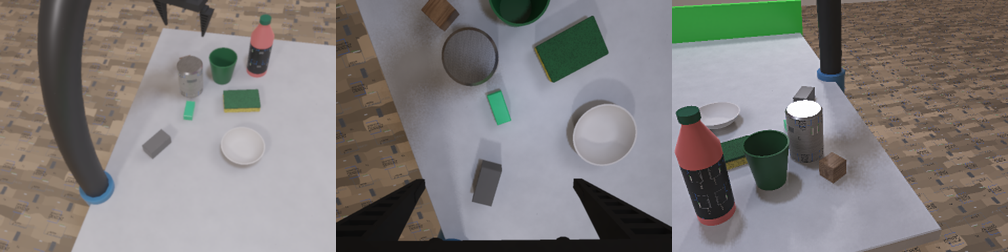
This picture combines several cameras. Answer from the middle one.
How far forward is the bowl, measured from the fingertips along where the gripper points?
29.9 cm.

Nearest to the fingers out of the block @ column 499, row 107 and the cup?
The block.

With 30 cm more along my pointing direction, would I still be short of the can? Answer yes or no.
No.

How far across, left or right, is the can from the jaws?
Left by 3.7 cm.

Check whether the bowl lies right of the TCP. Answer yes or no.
Yes.

